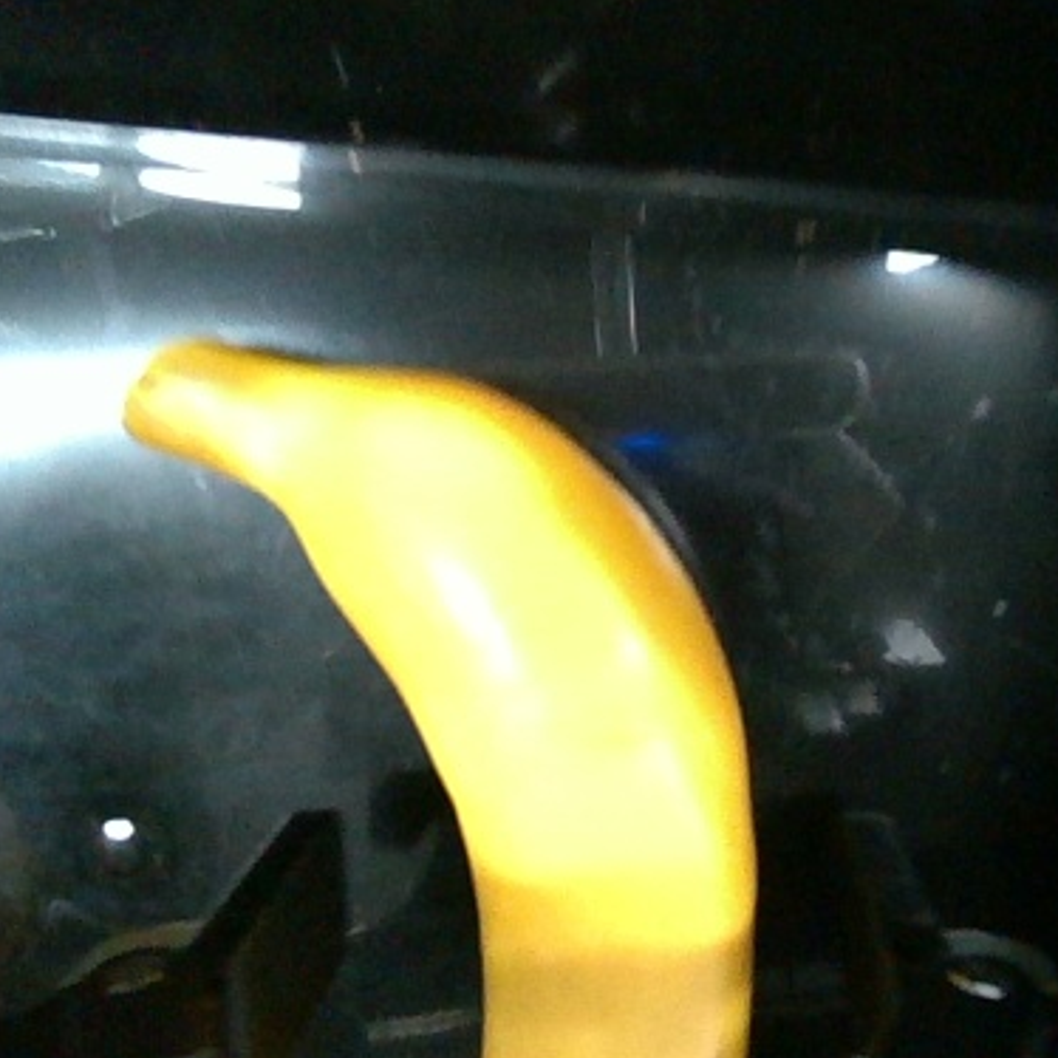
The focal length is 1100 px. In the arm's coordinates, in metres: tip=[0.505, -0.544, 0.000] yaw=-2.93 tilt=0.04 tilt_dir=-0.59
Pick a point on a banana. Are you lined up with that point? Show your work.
Banana: at (538, 626)
Where the gripper would land: (588, 896)
Offset right in the picture: about -0.001 m
Offset up in the picture: about 0.047 m
Picture right, in the arm's axes = (cos(yaw), sin(yaw)) = (cos(-2.93), sin(-2.93)) = (-0.978, -0.210)
Picture up, in the arm's axes = (-sin(yaw), cos(yaw)) = (0.210, -0.978)
Move = offset right * picture right + offset up * picture up = -0.001 * (-0.978, -0.210) + 0.047 * (0.210, -0.978) = (0.011, -0.046) m
Goal = tip + move = (0.505, -0.544) + (0.011, -0.046) = (0.516, -0.590) m
Distance to move = sqrt(0.011^2 + (-0.046)^2) = 0.047 m
Lined up (within 0.02 m)? 0.047 >= 0.02, so no
